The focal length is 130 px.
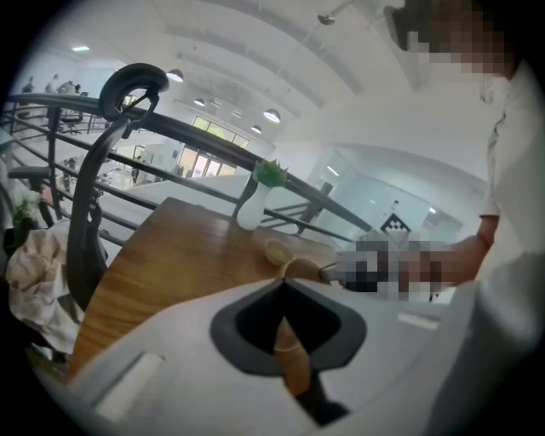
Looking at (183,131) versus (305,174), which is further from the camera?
(305,174)

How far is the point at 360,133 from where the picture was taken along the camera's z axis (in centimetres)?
205.6

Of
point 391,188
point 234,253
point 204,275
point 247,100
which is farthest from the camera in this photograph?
point 247,100

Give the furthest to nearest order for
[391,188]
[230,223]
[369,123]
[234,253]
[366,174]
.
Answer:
1. [366,174]
2. [391,188]
3. [369,123]
4. [230,223]
5. [234,253]

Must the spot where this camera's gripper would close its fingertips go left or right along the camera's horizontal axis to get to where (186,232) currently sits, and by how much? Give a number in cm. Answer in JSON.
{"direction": "left", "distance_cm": 29.3}

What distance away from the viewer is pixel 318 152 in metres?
3.52

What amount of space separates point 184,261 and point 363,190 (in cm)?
485.8

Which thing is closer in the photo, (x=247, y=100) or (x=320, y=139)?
(x=320, y=139)

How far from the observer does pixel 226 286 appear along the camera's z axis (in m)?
0.28

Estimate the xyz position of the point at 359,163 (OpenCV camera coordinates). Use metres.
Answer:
(2.819, -1.878, 3.910)

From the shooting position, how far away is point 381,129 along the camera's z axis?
5.450 feet

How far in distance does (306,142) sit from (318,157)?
31.38 inches

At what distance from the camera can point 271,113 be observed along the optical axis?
3.16 m

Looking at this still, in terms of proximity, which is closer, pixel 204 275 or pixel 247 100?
pixel 204 275

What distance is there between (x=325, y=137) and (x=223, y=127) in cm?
536.2

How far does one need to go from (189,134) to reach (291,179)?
52.2 centimetres

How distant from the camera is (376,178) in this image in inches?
136.59

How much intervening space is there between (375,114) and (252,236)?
10.554 ft

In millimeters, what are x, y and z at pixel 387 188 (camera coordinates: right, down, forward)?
(3293, -846, 3189)

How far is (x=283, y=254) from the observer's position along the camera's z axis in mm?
503

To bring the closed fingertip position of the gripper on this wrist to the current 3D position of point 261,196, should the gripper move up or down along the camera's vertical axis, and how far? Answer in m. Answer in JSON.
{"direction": "up", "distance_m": 0.136}

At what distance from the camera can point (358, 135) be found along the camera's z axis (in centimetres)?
210.2

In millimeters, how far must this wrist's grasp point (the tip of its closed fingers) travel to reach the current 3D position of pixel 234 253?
324

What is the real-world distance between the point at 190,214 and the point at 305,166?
395.0cm

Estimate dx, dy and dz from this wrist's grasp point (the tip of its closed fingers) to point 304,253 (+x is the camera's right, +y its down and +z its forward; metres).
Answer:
(0.121, 0.137, 0.533)

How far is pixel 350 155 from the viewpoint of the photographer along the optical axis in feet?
12.15

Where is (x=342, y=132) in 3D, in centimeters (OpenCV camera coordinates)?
(146.2, -194.6, 249.2)
